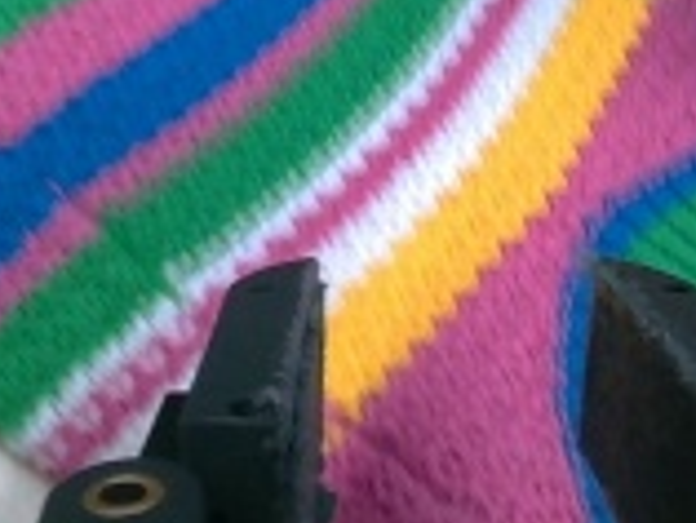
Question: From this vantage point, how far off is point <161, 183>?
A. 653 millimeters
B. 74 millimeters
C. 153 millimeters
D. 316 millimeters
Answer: C

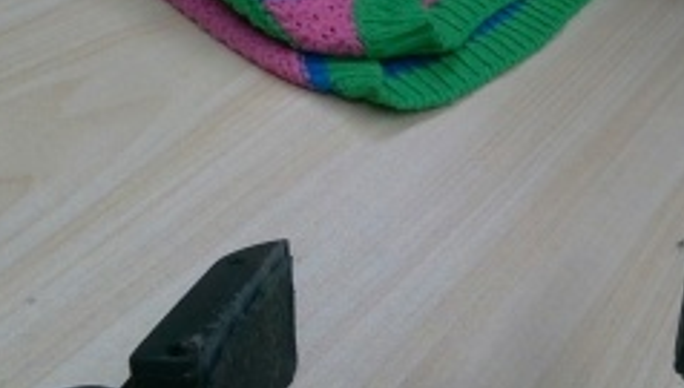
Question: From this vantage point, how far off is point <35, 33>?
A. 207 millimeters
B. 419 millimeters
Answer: A

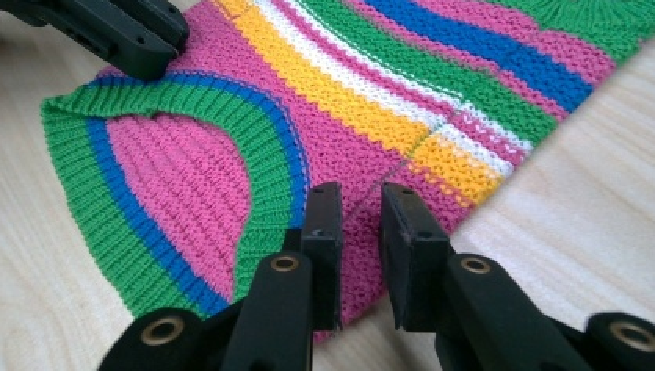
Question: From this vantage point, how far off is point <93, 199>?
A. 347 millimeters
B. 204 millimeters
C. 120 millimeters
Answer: C

